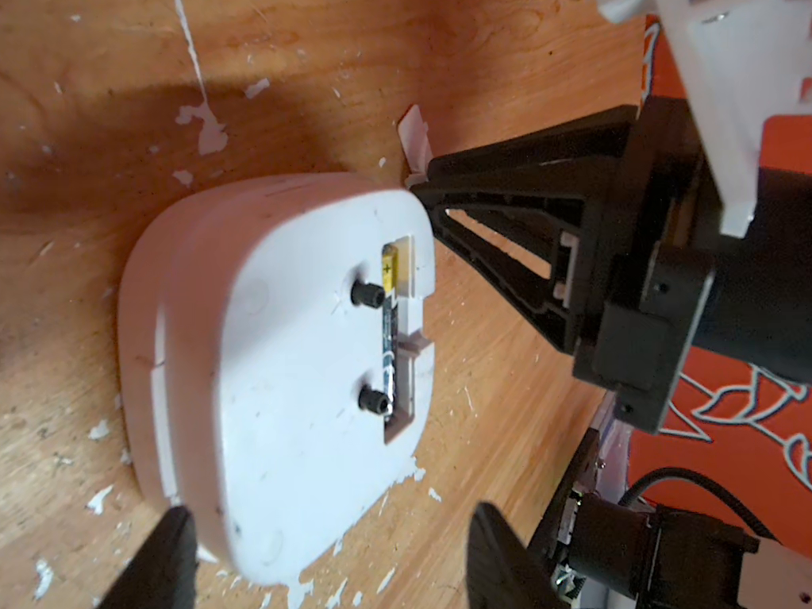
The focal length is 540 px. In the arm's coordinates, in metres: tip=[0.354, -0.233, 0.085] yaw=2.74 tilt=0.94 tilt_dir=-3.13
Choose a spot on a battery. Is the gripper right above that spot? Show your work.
Battery: at (390, 338)
Where the gripper would land: (231, 475)
Offset right in the picture ≈ 0.060 m
Offset up in the picture ≈ 0.012 m
Picture right, in the arm's axes = (cos(yaw), sin(yaw)) = (cos(2.74), sin(2.74)) = (-0.920, 0.391)
Picture up, in the arm's axes = (-sin(yaw), cos(yaw)) = (-0.391, -0.920)
Move = offset right × picture right + offset up × picture up = 0.060 × (-0.920, 0.391) + 0.012 × (-0.391, -0.920) = (-0.060, 0.012) m
Goal = tip + move = (0.354, -0.233) + (-0.060, 0.012) = (0.294, -0.221) m
Length of the move = √((-0.060)² + 0.012²) = 0.061 m
Lined up (within 0.02 m)? 0.061 ≥ 0.02, so no
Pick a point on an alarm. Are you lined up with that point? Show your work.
Alarm: at (278, 364)
Where the gripper would land: (231, 475)
Offset right in the picture ≈ 0.014 m
Offset up in the picture ≈ 0.019 m
Picture right, in the arm's axes = (cos(yaw), sin(yaw)) = (cos(2.74), sin(2.74)) = (-0.920, 0.391)
Picture up, in the arm's axes = (-sin(yaw), cos(yaw)) = (-0.391, -0.920)
Move = offset right × picture right + offset up × picture up = 0.014 × (-0.920, 0.391) + 0.019 × (-0.391, -0.920) = (-0.020, -0.012) m
Goal = tip + move = (0.354, -0.233) + (-0.020, -0.012) = (0.334, -0.245) m
Length of the move = √((-0.020)² + (-0.012)²) = 0.023 m
Lined up (within 0.02 m)? 0.023 ≥ 0.02, so no
